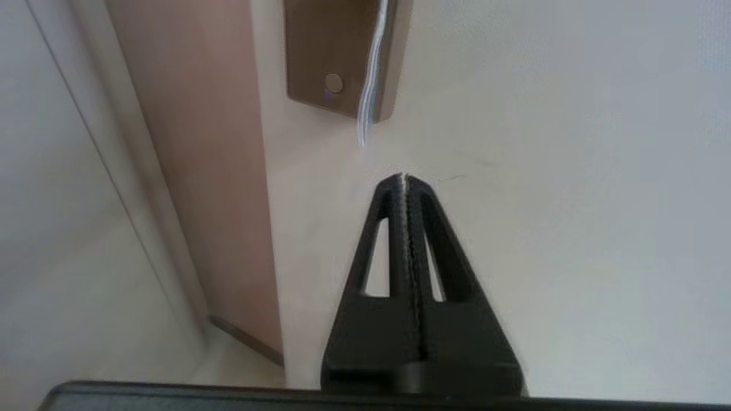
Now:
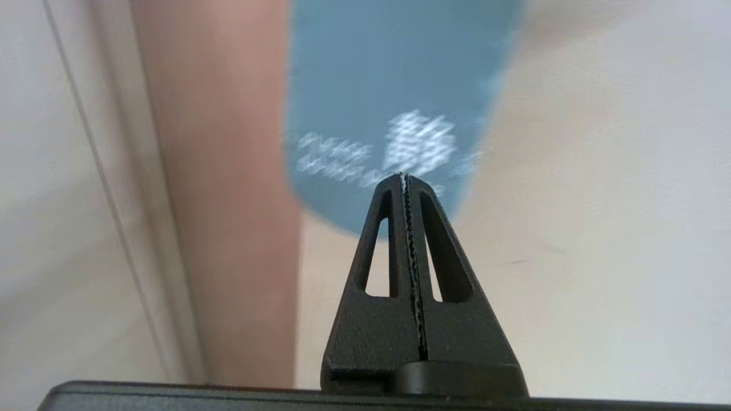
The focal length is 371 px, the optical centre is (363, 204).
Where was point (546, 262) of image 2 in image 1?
[478, 172]
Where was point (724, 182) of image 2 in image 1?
[612, 92]
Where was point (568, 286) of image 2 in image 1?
[497, 192]
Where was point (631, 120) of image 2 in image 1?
[537, 38]
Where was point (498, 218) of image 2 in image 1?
[436, 135]
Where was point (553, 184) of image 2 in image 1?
[478, 101]
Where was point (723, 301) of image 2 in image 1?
[616, 195]
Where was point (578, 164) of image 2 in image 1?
[497, 81]
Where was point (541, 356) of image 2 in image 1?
[480, 256]
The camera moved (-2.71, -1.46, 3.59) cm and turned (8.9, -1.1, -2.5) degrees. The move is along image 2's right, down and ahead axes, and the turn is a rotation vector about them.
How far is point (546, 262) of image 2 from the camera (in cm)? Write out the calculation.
Match in image 1: (478, 172)
Lens distortion: small
With the camera's turn undone = (478, 172) rotated by (-8.9, 1.1, 2.5) degrees = (486, 235)
Disparity in x = 486 - 546 = -60 px
Pixels from centre = 486 - 363 = 123 px
Depth = (focal length * move right - pixels from centre * move ahead) / disparity = (371 * (-2.71) - 123 * 3.59) / (-60) = (-1005.41 - 441.57) / (-60) = -1446.98 / (-60) = 24.1 cm
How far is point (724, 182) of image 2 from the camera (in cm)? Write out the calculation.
Match in image 1: (612, 92)
Lens distortion: too large to triangulate
Estimated depth ~ 17.6 cm
